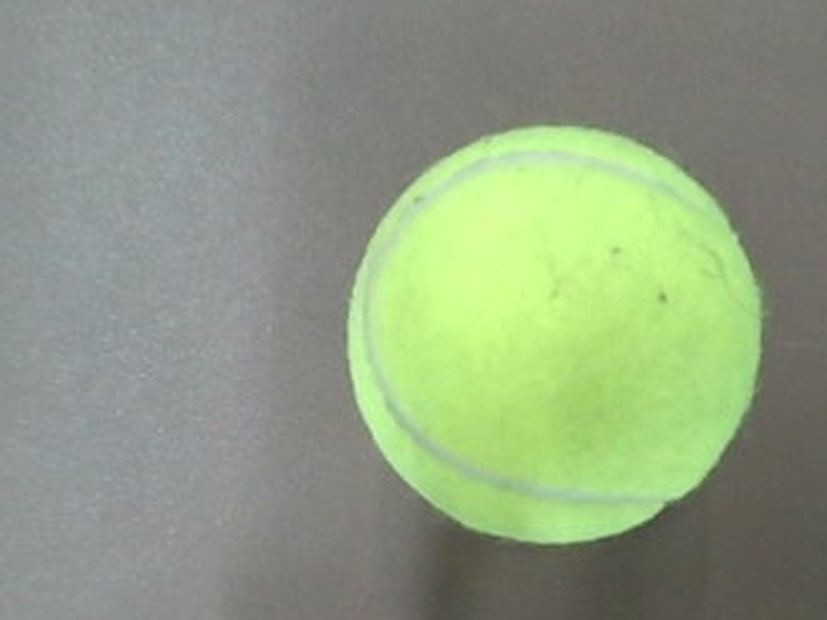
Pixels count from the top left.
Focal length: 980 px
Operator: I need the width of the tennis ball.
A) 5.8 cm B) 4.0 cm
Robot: A) 5.8 cm
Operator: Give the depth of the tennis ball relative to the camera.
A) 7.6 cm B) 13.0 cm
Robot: B) 13.0 cm
